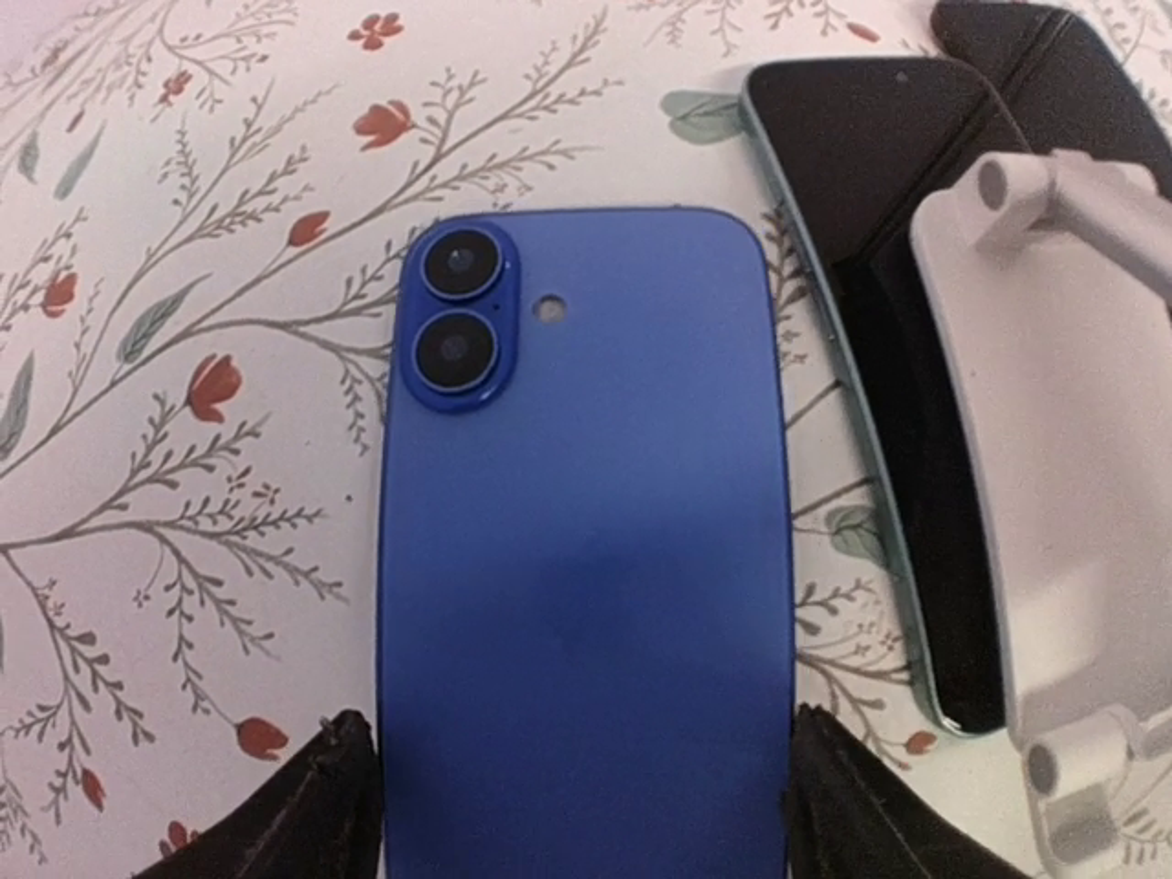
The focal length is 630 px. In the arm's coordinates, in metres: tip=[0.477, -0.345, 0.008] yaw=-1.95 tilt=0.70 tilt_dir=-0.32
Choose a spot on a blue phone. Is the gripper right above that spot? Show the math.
Blue phone: at (588, 577)
Spot straight below the gripper: (583, 746)
Gap right in the picture ≈ 0.002 m
Gap up in the picture ≈ 0.029 m
Picture right, in the arm's axes = (cos(yaw), sin(yaw)) = (cos(-1.95), sin(-1.95)) = (-0.370, -0.929)
Picture up, in the arm's axes = (-sin(yaw), cos(yaw)) = (0.929, -0.370)
Move = gap right · picture right + gap up · picture up = 0.002 · (-0.370, -0.929) + 0.029 · (0.929, -0.370) = (0.026, -0.013) m
Goal = tip + move = (0.477, -0.345) + (0.026, -0.013) = (0.503, -0.358) m
Length of the move = √(0.026² + (-0.013)²) = 0.029 m
Lined up (within 0.02 m)? 0.029 ≥ 0.02, so no
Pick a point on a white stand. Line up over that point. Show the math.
White stand: at (1044, 255)
Spot straight below the gripper: (583, 746)
Gap right in the picture ≈ 0.093 m
Gap up in the picture ≈ 0.083 m
Picture right, in the arm's axes = (cos(yaw), sin(yaw)) = (cos(-1.95), sin(-1.95)) = (-0.370, -0.929)
Picture up, in the arm's axes = (-sin(yaw), cos(yaw)) = (0.929, -0.370)
Move = gap right · picture right + gap up · picture up = 0.093 · (-0.370, -0.929) + 0.083 · (0.929, -0.370) = (0.043, -0.117) m
Goal = tip + move = (0.477, -0.345) + (0.043, -0.117) = (0.520, -0.462) m
Length of the move = √(0.043² + (-0.117)²) = 0.125 m
Lined up already (within 0.02 m)? 0.125 ≥ 0.02, so no
